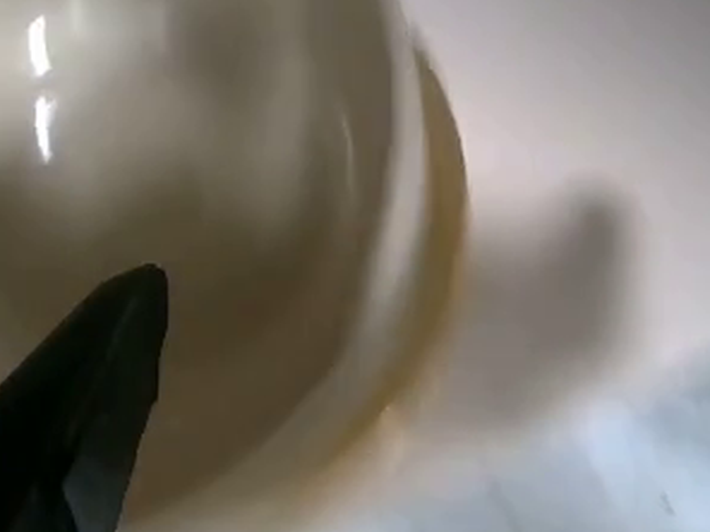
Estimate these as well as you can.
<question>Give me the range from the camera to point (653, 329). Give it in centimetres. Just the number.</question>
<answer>18</answer>
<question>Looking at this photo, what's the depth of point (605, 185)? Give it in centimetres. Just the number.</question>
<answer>18</answer>
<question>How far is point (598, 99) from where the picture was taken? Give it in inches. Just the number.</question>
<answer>7</answer>
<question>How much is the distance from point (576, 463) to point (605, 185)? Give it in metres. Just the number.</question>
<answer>0.45</answer>
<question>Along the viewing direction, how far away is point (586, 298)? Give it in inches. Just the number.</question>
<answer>7</answer>
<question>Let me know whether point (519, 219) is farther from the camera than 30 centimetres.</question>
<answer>No.</answer>
